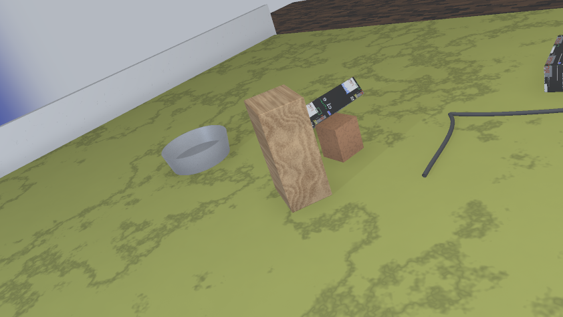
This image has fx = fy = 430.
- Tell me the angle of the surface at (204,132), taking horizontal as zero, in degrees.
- 80°.
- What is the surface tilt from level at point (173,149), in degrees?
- 80°.
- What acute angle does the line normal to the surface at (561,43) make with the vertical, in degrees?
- 0°.
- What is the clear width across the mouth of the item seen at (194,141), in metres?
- 0.121 m.
